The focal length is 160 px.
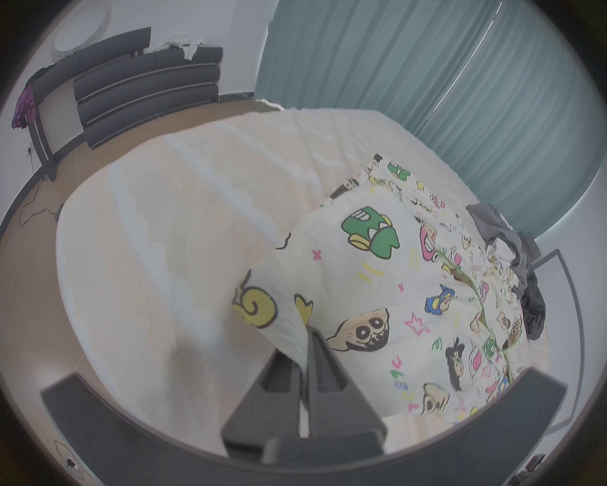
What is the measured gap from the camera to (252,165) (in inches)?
6.27

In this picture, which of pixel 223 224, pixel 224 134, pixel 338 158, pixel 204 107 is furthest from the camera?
pixel 204 107

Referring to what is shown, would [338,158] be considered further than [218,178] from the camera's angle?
Yes

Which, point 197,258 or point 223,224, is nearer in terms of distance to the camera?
point 197,258

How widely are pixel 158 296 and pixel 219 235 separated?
0.056 metres

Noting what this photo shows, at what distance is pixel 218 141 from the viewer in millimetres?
168

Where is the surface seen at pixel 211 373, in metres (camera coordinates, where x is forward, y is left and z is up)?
(0.061, 0.045, -0.065)

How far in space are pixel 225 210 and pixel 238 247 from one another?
0.036 m

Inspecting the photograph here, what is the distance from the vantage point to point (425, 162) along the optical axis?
0.479 metres

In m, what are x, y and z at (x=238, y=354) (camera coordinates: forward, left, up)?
(0.070, 0.033, -0.057)

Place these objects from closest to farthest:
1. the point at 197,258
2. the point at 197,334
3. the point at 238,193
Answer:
the point at 197,334 → the point at 197,258 → the point at 238,193

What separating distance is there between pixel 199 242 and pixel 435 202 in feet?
1.245

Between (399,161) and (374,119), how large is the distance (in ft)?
1.486

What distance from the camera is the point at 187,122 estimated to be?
2.974ft

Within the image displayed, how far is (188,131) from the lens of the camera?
0.166 meters

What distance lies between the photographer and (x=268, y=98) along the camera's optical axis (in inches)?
56.96

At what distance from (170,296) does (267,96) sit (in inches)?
85.84

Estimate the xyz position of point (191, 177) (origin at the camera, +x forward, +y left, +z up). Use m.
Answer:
(0.127, 0.103, 0.060)

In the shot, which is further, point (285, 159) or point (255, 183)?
point (285, 159)

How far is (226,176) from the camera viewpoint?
14.0cm

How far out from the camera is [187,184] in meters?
0.121

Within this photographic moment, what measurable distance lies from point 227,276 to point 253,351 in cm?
4.5

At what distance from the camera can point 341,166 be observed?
213 millimetres
